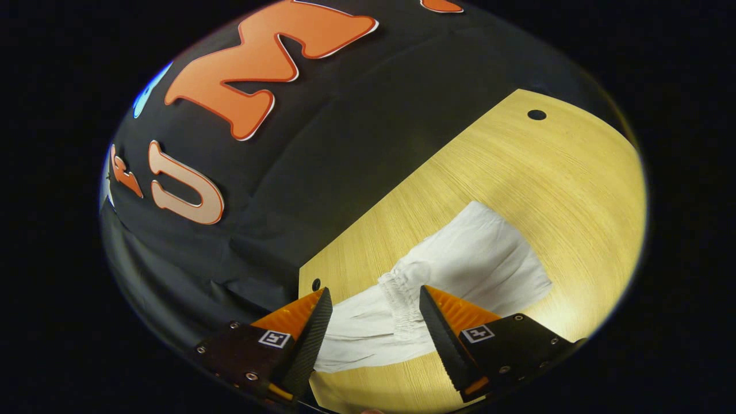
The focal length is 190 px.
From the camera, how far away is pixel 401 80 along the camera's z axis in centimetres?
25.5

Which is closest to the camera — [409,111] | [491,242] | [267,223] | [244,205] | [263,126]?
[491,242]

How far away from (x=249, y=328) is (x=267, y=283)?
656 millimetres

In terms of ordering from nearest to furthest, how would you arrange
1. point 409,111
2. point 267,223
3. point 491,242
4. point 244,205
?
point 491,242 < point 409,111 < point 244,205 < point 267,223

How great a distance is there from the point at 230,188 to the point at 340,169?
0.270 m

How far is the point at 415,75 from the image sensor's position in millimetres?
248

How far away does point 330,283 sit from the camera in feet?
1.584

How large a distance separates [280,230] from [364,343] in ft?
1.308

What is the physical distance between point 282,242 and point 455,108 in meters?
0.635

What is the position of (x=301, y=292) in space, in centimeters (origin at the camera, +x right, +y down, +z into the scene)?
(-25.0, 33.5, 57.9)

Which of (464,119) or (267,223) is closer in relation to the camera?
(464,119)

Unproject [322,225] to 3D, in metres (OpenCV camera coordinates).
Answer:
(-0.135, 0.046, 0.512)

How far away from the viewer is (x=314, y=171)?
369mm

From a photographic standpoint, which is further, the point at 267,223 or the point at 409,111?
the point at 267,223

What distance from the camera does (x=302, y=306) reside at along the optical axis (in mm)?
106

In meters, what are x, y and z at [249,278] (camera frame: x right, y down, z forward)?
(-0.454, 0.284, 0.541)

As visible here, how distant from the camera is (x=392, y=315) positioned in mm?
267

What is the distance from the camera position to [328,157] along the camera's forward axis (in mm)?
354

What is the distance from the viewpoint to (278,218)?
0.446 metres

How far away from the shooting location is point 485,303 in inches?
6.25

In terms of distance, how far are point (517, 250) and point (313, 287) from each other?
22.50 inches

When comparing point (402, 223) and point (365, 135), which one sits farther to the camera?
point (402, 223)

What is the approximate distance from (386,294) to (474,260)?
0.156 metres
